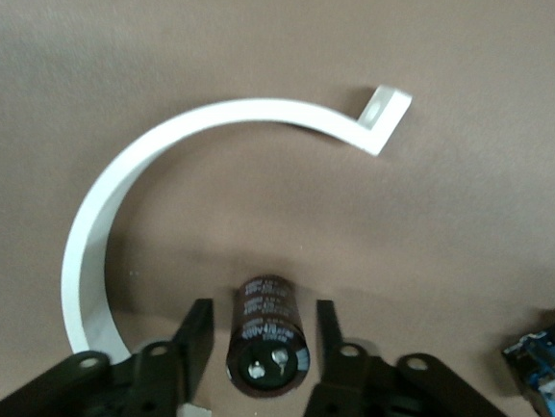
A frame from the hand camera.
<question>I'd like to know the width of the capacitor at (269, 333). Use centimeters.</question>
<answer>2.6 centimeters</answer>
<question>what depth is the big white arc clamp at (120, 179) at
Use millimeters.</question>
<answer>133 millimeters</answer>
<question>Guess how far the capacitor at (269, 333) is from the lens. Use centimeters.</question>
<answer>12.6 centimeters</answer>
